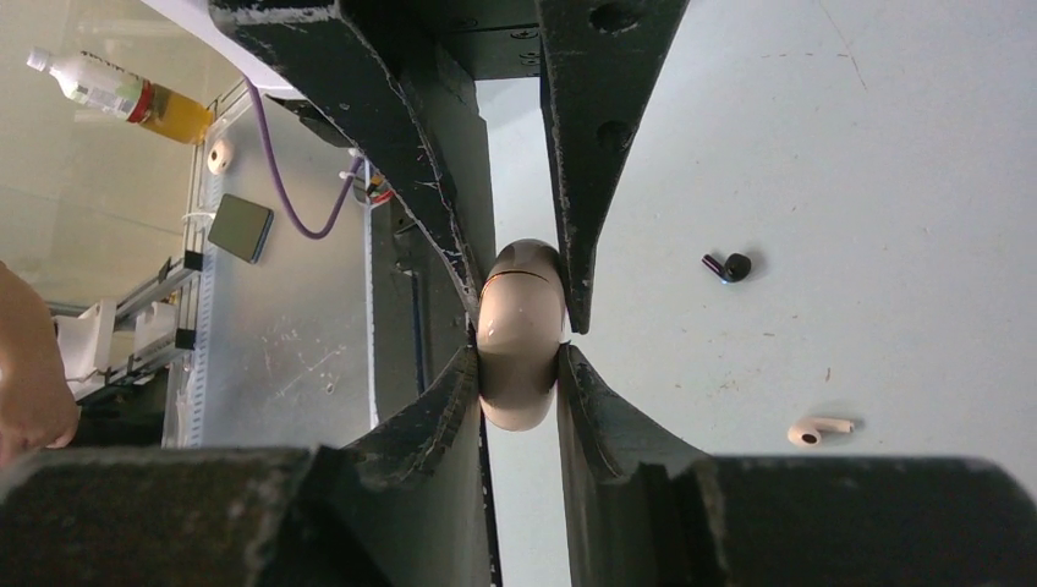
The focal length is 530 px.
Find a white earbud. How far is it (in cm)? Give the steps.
Location: (808, 431)
Endpoints: (788, 432), (851, 432)
Apparent size = 851 - 788 = 63 px
Actual size ≈ 3.2 cm
Depth = focal length × actual size / apparent size = 530 × 3.2 / 63 = 26.9 cm
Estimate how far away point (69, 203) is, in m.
1.207
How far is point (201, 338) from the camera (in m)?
0.734
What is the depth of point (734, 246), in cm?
33.0
